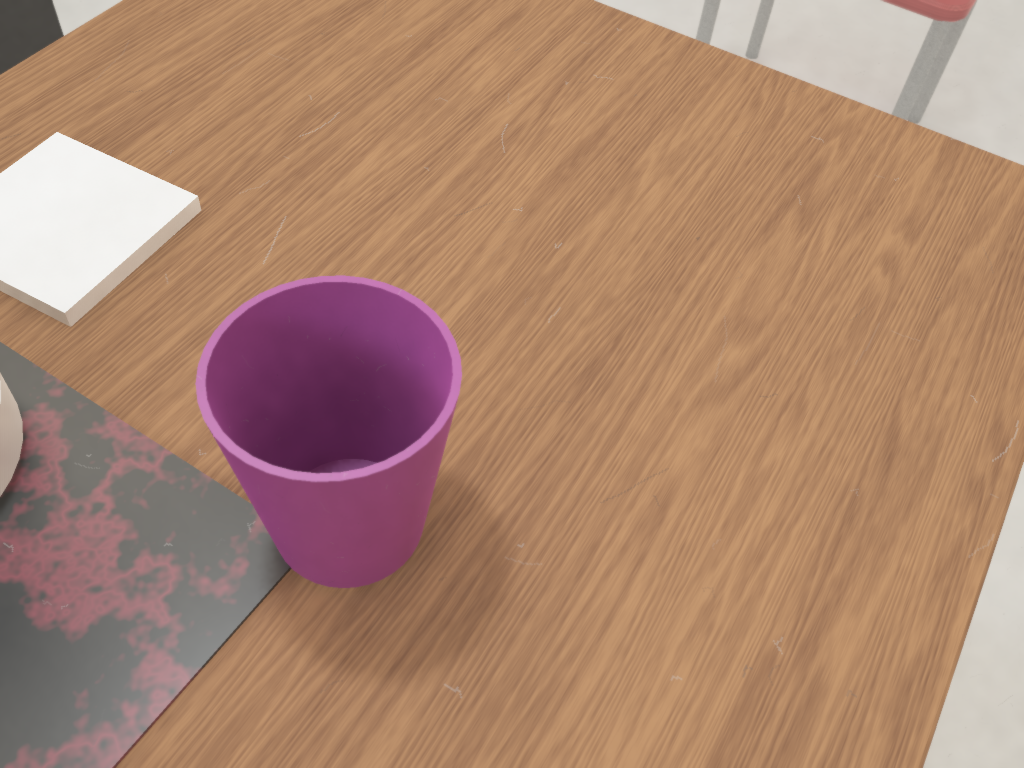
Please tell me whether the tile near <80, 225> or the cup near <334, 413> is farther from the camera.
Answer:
the tile
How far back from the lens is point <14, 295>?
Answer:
18.3in
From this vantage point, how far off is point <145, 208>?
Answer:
19.5in
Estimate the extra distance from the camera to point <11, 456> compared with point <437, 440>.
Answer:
3.1in
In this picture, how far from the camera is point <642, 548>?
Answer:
16.1in
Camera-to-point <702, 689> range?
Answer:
14.7in
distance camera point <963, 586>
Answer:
16.0in
